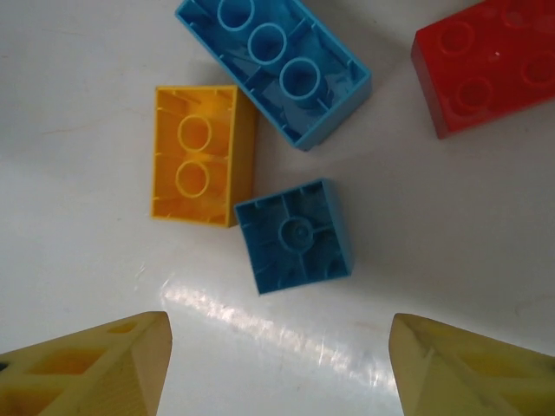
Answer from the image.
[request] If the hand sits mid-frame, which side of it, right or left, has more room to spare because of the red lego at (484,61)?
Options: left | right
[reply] left
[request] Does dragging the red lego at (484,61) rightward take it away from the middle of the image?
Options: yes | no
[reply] yes
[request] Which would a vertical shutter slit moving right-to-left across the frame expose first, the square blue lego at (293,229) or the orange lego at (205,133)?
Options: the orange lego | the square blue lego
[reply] the square blue lego
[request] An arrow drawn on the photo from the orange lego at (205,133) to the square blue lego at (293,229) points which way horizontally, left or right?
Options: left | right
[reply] right
